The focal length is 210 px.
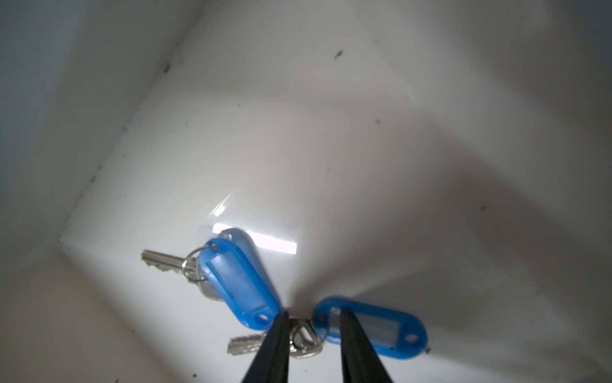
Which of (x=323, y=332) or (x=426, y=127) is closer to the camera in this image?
(x=426, y=127)

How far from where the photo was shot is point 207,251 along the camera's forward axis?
9.4 cm

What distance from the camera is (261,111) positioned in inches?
3.12

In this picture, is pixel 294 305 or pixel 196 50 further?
pixel 294 305

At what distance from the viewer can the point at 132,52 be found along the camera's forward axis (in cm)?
7.4

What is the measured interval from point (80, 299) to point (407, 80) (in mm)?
187

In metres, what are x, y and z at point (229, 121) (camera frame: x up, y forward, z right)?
(0.027, 0.083, -0.031)

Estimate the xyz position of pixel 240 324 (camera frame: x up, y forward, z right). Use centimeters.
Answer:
(-6.0, 11.0, -3.5)

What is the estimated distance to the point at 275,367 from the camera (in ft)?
0.218

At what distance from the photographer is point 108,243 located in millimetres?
114

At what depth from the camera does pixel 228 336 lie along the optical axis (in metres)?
0.114

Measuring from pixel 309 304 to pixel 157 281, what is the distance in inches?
3.23

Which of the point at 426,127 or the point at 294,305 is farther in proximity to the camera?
the point at 294,305

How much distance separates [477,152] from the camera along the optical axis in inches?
2.74

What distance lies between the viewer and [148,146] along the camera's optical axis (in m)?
0.093

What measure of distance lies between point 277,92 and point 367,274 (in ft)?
0.243

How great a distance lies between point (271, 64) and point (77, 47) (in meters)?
0.057

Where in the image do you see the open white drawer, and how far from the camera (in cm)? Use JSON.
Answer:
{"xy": [331, 132], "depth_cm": 7.7}
